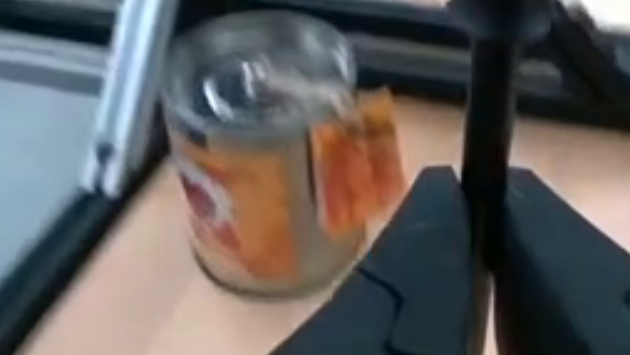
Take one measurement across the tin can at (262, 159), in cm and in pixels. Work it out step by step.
True span ≈ 11.4 cm
Edges: (255, 12), (269, 293)
Apparent span = √((269 - 255)² + (293 - 12)²) = 281 px
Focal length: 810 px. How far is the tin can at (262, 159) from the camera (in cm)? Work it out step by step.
Depth = focal length × true span / apparent span = 810 × 11.4 / 281 = 32.9 cm
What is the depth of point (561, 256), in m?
0.078
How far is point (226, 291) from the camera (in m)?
0.334
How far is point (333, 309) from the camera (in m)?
0.067
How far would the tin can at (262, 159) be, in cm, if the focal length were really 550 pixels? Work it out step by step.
Depth = focal length × true span / apparent span = 550 × 11.4 / 281 = 22.3 cm
